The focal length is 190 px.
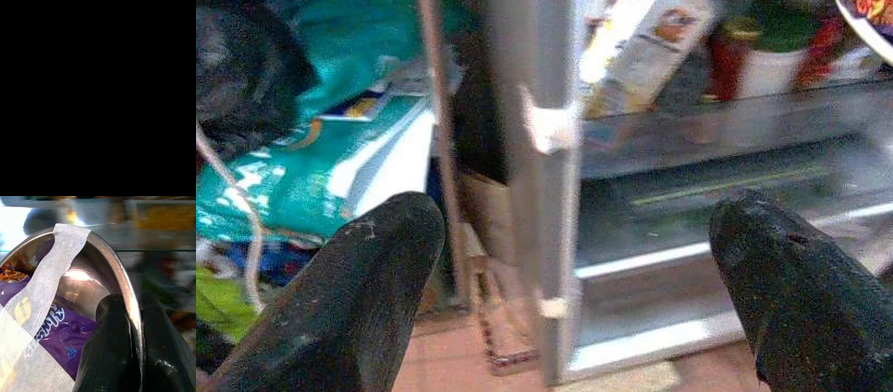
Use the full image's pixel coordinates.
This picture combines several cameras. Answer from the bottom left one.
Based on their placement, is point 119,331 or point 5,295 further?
point 5,295

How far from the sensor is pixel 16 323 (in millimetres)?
125

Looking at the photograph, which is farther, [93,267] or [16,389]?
[93,267]

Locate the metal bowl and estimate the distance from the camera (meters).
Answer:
[92, 272], 0.142 meters

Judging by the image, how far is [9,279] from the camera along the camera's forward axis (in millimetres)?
154

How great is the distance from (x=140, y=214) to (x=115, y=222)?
2.68 inches

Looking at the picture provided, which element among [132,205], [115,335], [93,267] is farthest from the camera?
[132,205]

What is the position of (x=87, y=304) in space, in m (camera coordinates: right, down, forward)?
(-0.007, 0.008, 0.146)

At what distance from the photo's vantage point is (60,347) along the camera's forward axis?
108 millimetres

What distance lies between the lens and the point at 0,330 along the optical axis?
0.432 ft

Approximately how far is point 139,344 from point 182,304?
392mm

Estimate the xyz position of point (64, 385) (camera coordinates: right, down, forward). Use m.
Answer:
(-0.017, 0.045, 0.098)

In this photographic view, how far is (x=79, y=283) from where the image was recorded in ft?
0.50

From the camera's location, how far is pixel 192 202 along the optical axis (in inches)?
14.52

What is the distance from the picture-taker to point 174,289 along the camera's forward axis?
1.431 feet

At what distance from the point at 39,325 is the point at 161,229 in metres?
0.38

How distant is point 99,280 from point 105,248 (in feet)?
0.14

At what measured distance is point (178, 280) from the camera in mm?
436
